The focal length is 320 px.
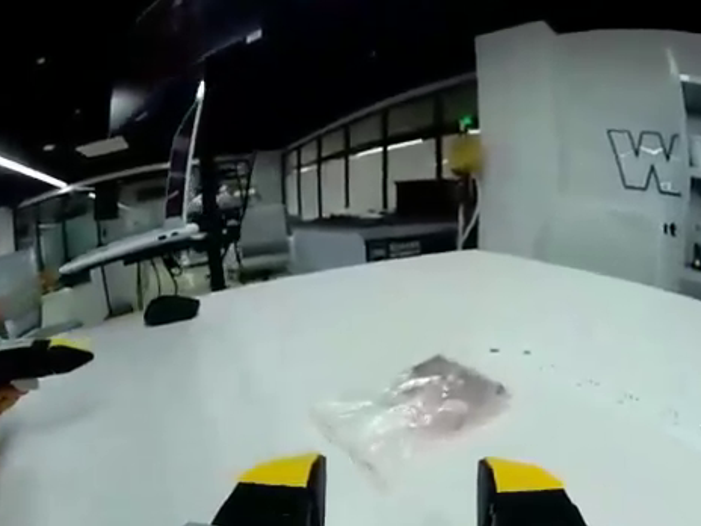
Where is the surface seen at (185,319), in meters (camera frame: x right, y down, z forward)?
(-0.256, 0.077, 0.437)

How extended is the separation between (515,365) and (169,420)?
0.314 metres

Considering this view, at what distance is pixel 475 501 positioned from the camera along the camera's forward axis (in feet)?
0.402

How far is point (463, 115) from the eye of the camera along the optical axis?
331.0 centimetres

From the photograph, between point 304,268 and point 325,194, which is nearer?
point 304,268

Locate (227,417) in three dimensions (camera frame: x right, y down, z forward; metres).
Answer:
(-0.098, 0.113, 0.210)

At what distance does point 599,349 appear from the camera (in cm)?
27.0

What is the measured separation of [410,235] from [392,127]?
2529mm

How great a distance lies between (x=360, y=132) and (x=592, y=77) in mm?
3522

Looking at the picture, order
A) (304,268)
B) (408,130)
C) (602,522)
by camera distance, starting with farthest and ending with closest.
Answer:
1. (408,130)
2. (304,268)
3. (602,522)

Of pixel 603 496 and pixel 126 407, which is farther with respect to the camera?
pixel 126 407

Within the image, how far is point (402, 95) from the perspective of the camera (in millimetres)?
3862

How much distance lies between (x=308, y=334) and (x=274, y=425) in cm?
16.6

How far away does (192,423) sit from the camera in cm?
20.0

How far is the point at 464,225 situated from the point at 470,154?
0.614 m

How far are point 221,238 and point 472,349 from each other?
0.592 meters

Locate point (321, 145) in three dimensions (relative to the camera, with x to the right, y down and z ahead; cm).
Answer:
(-55.9, -208.9, 538.8)

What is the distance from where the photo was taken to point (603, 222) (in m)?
0.794

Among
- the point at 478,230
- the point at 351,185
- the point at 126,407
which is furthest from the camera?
the point at 351,185

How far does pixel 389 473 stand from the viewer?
0.497 feet

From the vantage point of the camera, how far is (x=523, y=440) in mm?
162

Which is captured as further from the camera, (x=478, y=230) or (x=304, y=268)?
(x=304, y=268)

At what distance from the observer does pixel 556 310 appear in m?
0.406
